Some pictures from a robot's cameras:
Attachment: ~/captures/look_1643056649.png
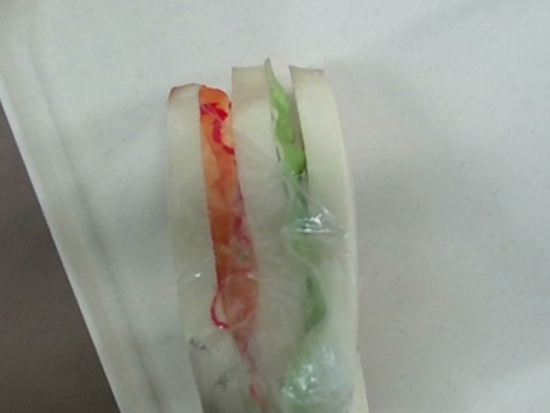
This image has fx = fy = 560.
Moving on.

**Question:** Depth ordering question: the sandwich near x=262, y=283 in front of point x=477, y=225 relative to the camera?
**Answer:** yes

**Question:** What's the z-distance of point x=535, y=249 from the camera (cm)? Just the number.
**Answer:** 20.9

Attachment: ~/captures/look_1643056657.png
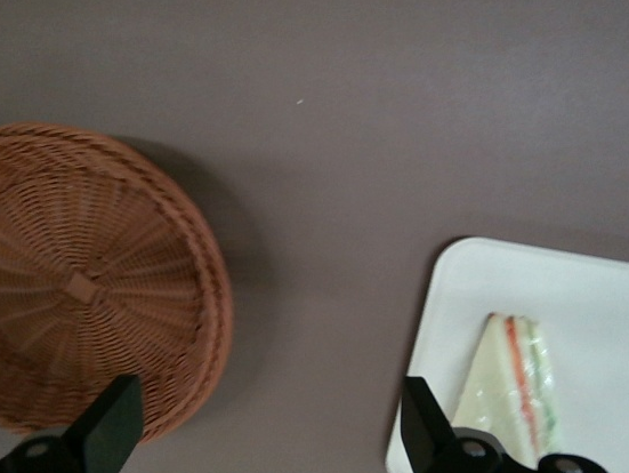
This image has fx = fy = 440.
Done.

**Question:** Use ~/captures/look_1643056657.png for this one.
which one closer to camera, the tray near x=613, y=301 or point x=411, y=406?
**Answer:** point x=411, y=406

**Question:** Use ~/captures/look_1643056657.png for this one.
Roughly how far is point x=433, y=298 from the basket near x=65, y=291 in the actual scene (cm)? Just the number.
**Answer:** 33.6

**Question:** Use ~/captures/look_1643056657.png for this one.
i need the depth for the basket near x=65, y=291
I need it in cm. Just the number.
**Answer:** 40.2

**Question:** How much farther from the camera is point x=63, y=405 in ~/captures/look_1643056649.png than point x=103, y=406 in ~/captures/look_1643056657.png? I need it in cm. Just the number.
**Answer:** 12.9

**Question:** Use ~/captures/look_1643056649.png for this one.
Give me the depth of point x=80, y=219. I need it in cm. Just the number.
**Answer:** 22.5

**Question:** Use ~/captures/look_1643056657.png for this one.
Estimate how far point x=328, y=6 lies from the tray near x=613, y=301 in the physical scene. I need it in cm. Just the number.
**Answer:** 35.1

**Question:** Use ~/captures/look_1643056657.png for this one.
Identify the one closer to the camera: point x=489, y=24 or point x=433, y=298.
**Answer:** point x=489, y=24

